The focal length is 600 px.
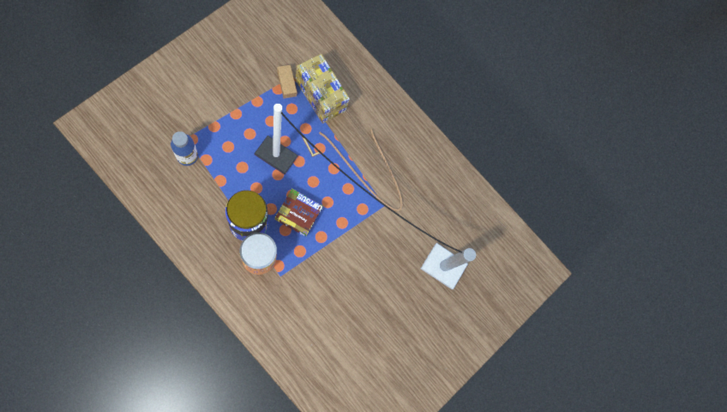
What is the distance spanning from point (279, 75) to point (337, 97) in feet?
0.506

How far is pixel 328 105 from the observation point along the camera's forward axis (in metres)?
1.347

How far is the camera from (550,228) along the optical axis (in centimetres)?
234.9

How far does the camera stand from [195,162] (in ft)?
4.432

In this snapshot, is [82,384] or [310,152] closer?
[310,152]

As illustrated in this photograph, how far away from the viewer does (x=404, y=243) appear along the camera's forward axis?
1.385 m

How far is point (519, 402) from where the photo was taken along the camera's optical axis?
2180mm

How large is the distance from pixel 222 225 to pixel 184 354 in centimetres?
89.8

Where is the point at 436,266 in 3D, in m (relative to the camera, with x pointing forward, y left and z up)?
(1.367, -0.166, -0.137)

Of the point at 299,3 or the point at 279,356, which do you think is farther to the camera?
the point at 299,3

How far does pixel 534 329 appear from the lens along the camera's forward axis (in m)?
2.249

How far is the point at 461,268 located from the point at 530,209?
107.5cm

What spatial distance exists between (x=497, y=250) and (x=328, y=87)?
54.2cm

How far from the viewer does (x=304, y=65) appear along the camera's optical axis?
1360mm

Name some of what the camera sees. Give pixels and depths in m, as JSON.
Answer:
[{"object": "jar", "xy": [246, 214], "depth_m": 1.191}, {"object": "box", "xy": [321, 88], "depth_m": 1.353}]

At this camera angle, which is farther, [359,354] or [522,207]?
[522,207]

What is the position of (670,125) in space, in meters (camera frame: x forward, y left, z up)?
(2.534, -1.287, 0.336)

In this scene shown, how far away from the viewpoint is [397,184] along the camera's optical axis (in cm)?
140.7
